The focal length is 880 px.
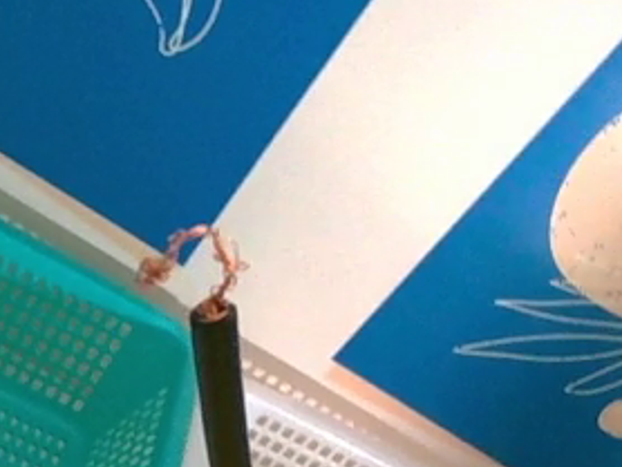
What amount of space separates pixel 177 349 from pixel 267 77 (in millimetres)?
184

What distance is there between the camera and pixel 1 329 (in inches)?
22.50

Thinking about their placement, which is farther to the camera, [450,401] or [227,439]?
[450,401]

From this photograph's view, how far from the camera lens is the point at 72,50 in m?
0.537

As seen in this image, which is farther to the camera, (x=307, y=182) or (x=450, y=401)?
(x=450, y=401)

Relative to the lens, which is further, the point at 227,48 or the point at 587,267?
the point at 587,267

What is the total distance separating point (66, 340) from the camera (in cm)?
57.7

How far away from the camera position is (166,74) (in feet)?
1.763

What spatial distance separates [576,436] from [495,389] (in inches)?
2.77

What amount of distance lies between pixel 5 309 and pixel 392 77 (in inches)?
11.32

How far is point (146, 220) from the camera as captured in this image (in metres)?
0.587

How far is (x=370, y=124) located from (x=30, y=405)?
29.6 centimetres

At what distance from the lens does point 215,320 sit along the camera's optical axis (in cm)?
6.5

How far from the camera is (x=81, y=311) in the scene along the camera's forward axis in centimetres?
57.0

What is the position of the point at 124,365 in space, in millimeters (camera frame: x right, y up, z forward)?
(-126, -89, 582)

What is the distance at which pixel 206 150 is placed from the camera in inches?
21.99

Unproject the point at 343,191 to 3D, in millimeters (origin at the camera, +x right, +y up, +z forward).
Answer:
(19, 26, 560)

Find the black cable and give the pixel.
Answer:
(227,456)
